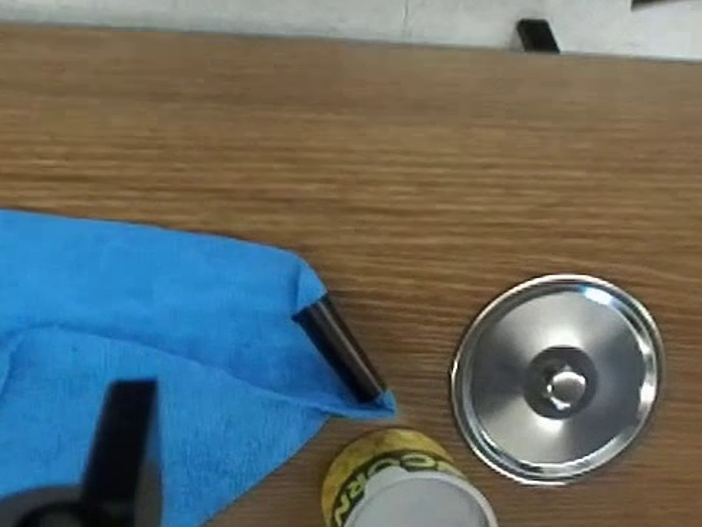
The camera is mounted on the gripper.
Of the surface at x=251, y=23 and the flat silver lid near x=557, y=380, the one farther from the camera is the surface at x=251, y=23.
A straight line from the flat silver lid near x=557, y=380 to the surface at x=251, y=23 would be 85.5 cm long.
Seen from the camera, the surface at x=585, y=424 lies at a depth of 49.5 cm.
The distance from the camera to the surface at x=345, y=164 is 47.6 cm.
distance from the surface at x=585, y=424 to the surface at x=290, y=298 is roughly 14.8 cm
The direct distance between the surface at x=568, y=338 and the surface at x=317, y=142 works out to 14.3 cm.
